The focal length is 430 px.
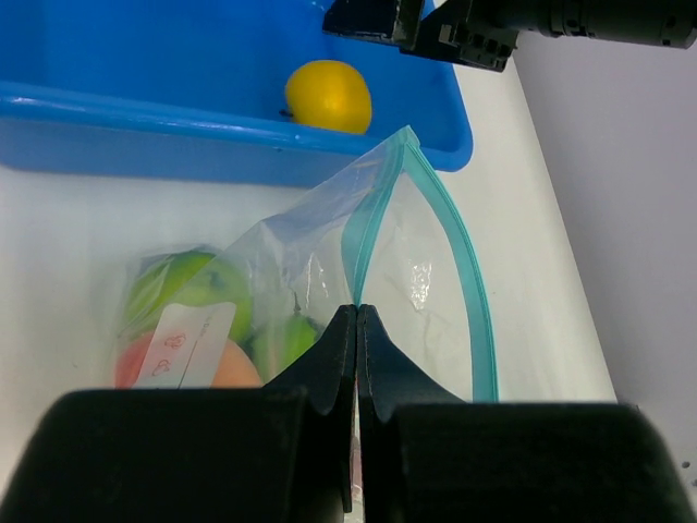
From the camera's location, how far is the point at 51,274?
0.28 metres

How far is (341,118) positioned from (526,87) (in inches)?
23.29

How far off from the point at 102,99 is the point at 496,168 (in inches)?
21.71

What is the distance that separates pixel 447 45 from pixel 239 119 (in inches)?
5.24

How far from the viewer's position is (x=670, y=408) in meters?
0.63

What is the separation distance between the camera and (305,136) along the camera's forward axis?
0.28 meters

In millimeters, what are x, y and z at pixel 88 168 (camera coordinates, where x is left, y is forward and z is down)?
(185, 294, -66)

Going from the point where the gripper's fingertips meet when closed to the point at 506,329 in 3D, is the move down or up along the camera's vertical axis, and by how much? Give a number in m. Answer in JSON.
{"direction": "down", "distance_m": 0.066}

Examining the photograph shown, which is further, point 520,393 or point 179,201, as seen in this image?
point 520,393

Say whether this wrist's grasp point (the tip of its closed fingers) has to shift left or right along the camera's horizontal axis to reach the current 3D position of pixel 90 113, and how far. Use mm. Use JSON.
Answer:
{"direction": "left", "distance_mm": 130}

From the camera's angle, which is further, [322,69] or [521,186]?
[521,186]

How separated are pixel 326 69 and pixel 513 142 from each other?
43.7 centimetres

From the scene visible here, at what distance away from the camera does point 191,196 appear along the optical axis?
0.35 meters

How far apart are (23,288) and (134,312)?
0.07 meters

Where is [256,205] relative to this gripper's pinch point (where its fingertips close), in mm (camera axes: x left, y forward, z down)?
(89, 235, -71)

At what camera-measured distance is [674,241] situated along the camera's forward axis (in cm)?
62.4

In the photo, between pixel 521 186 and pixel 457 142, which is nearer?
pixel 457 142

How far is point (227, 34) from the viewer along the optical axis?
0.42 metres

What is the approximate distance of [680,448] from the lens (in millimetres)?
622

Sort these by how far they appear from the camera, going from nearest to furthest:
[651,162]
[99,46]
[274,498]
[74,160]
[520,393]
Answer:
[274,498]
[74,160]
[99,46]
[520,393]
[651,162]

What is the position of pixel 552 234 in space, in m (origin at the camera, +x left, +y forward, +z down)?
(-0.320, 0.682, -0.044)

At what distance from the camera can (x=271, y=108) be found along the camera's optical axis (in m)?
0.42

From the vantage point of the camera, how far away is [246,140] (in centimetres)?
25.6

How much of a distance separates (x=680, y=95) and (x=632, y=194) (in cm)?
15.1

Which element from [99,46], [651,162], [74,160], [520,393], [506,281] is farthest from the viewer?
[651,162]

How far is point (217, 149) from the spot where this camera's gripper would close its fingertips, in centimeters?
19.3

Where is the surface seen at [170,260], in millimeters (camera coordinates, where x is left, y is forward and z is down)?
(135, 311, -1)
